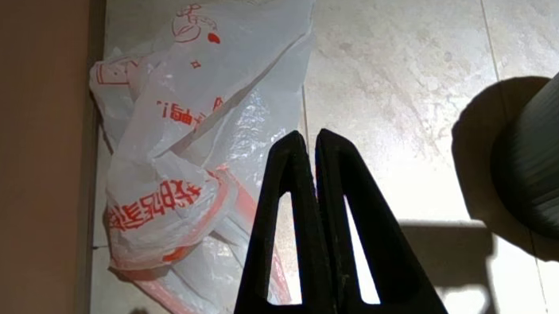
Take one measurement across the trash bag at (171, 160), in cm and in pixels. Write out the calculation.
Actual size: about 38.9 cm
Endpoints: (132, 280), (225, 1)
Apparent size = sqrt((225 - 132)^2 + (280 - 1)^2) = 294 px
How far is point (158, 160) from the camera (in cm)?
50.3
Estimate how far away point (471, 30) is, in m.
0.928
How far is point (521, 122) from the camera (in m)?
0.741
